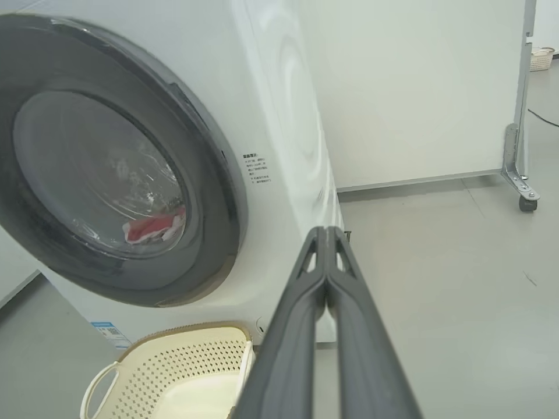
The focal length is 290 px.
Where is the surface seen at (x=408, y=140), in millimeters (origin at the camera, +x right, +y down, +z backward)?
(438, -238, -959)

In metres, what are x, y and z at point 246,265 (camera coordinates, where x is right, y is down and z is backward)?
(-0.060, 0.101, -0.535)

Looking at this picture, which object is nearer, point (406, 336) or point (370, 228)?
point (406, 336)

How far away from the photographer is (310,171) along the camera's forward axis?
574mm

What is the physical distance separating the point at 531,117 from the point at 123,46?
6.269 ft

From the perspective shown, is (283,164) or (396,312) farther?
(396,312)

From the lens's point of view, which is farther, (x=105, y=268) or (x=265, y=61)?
(x=105, y=268)

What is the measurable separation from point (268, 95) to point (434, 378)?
588 mm

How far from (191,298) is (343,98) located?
29.48 inches

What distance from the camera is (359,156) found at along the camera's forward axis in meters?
1.030

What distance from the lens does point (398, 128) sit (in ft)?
3.100

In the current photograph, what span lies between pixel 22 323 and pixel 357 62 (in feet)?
4.792

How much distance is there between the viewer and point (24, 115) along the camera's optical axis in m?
0.481

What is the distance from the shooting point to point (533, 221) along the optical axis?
78.8 cm

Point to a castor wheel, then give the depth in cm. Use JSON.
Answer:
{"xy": [527, 204], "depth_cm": 81.2}

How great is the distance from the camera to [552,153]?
1.079 m

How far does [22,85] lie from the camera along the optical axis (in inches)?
16.76

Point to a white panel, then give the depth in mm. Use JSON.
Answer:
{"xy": [419, 87], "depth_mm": 864}

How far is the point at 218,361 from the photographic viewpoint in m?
0.656
